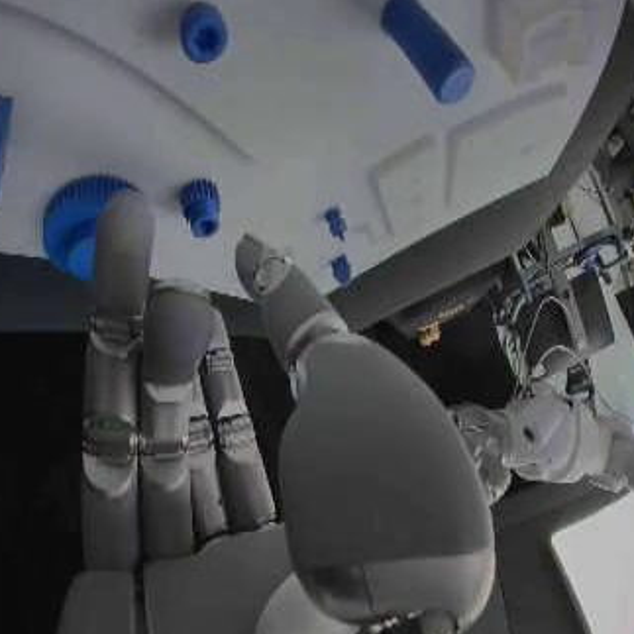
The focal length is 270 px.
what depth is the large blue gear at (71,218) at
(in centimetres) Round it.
It's roughly 9 cm from the lens.

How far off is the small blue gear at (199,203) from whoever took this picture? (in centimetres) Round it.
Approximately 13 cm.

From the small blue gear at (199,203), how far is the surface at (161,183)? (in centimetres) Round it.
2 cm

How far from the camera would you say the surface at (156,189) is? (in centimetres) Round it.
12 cm.

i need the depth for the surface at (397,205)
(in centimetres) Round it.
Its depth is about 22 cm.

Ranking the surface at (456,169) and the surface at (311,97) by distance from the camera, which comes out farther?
That's the surface at (456,169).

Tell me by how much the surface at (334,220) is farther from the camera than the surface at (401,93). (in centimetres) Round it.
The surface at (334,220) is farther by 8 cm.

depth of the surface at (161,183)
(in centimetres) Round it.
Approximately 12 cm.

